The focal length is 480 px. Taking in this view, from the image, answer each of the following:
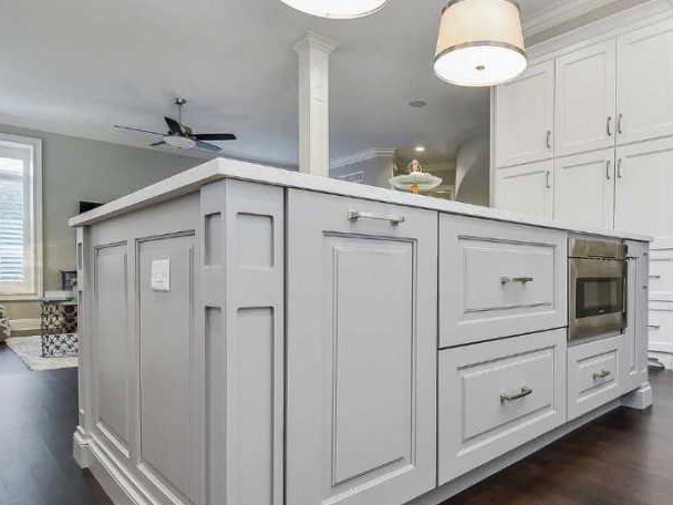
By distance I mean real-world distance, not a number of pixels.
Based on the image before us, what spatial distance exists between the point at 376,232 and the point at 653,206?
2989 mm

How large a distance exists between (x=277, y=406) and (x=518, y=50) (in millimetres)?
2310

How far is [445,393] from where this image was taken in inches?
47.1

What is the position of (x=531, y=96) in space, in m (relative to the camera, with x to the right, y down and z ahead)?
(1.72, -1.36, 4.00)

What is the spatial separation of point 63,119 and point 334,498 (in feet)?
27.0

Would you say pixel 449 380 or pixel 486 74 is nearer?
pixel 449 380

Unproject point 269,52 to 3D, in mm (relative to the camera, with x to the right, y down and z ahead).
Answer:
(-626, -2060, 5300)

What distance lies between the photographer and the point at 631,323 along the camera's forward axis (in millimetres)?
1989

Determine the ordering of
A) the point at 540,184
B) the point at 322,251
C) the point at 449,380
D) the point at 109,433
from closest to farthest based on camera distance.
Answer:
the point at 322,251 → the point at 449,380 → the point at 109,433 → the point at 540,184

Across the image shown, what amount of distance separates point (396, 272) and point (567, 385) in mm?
996

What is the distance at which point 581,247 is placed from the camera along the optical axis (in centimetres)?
167

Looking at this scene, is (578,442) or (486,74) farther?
(486,74)

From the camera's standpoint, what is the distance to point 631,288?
198 centimetres

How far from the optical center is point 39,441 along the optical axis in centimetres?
214

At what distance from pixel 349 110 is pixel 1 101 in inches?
175

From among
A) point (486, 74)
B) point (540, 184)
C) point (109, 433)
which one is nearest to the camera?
point (109, 433)

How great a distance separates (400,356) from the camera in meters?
1.10

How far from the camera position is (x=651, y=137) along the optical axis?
10.2 ft

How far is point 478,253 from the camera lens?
4.22ft

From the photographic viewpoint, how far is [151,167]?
9087mm

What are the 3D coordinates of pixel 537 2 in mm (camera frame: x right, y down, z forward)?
(1718, -2115, 3902)

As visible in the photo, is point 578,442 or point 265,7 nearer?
point 578,442

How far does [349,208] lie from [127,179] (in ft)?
28.2
